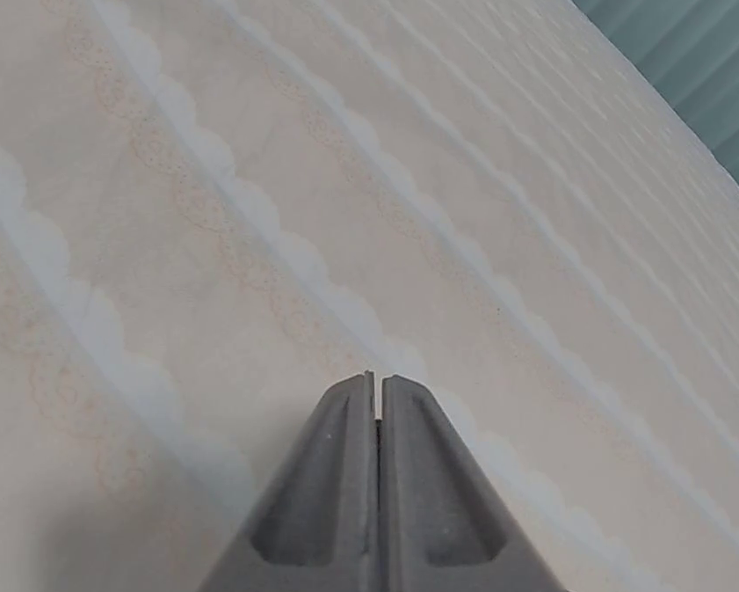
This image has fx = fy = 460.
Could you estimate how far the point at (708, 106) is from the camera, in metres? 1.090 m or so.
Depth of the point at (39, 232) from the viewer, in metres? 0.127 m from the camera.
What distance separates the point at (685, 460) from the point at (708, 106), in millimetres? About 1331 mm apart.
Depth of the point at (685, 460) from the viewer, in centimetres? Depth: 26.3 cm.
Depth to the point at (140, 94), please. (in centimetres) It's about 16.3 cm away.
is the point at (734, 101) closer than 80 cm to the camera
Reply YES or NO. NO
